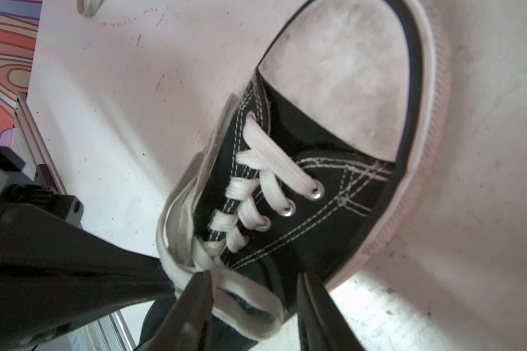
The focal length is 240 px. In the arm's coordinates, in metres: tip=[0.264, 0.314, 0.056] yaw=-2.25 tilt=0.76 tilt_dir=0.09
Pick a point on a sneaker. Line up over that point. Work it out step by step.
Sneaker: pixel (295, 196)
Going straight down, the gripper lands at: (282, 269)
Offset right in the image ~ 0.009 m
Offset up in the image ~ 0.033 m
Image right, in the arm's axes = (cos(yaw), sin(yaw)) = (cos(-2.25), sin(-2.25)) = (-0.628, -0.778)
Image up, in the arm's axes = (-sin(yaw), cos(yaw)) = (0.778, -0.628)
Move = offset right * image right + offset up * image up = 0.009 * (-0.628, -0.778) + 0.033 * (0.778, -0.628) = (0.020, -0.028) m
Target = tip + move = (0.264, 0.314) + (0.020, -0.028) = (0.284, 0.286) m
Distance to move = sqrt(0.020**2 + (-0.028)**2) = 0.034 m
Lined up before moving (within 0.02 m)? 0.034 >= 0.02, so no
